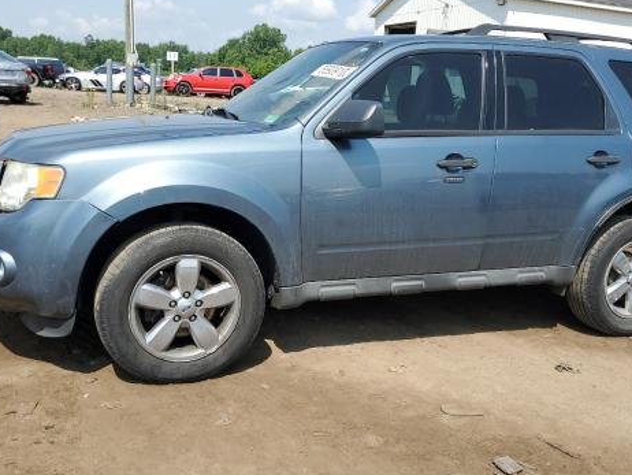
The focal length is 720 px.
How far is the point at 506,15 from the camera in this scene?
70.3 ft

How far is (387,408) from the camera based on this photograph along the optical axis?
378 cm

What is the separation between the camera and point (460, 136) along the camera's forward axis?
434cm

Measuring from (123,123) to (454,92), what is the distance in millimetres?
2024

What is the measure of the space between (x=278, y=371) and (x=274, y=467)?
102 cm

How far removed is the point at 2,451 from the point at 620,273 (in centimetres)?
392

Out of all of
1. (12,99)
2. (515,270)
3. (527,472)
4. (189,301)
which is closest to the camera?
(527,472)

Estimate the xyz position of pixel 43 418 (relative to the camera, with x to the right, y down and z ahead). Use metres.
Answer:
(-1.30, 0.86, 3.52)

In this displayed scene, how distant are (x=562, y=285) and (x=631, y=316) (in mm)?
604

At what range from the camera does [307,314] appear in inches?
202

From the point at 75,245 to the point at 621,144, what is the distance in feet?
11.4

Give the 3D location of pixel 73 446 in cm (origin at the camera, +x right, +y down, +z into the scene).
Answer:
(-108, 93, 328)

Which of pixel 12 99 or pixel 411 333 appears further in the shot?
pixel 12 99

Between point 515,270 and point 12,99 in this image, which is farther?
point 12,99

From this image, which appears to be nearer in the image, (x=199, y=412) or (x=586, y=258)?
(x=199, y=412)

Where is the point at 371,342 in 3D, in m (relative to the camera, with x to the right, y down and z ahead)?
(0.36, 0.68, 4.67)

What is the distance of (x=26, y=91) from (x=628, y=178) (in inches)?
746

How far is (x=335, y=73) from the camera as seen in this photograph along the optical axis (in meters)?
4.33

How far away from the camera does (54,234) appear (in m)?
3.61

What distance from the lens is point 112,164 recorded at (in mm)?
3668

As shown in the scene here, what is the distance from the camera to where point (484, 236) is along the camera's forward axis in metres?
4.44

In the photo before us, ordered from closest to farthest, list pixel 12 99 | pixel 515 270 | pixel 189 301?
pixel 189 301 → pixel 515 270 → pixel 12 99

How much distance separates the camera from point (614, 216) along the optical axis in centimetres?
489
